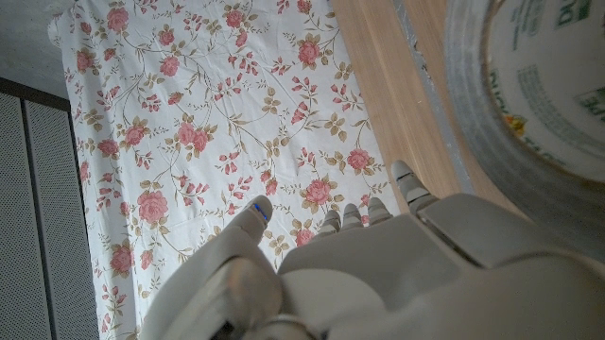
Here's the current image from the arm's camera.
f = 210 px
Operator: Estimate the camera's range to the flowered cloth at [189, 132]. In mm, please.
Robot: 540 mm
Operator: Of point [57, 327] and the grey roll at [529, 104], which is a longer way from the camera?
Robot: Point [57, 327]
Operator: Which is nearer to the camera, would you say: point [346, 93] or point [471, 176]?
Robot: Point [471, 176]
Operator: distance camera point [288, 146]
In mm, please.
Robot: 489 mm
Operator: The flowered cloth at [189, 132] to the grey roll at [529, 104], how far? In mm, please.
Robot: 602 mm
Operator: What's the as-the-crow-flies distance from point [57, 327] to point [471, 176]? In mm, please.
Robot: 1443 mm
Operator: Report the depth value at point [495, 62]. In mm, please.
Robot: 92 mm
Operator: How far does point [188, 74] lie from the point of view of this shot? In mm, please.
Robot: 571 mm
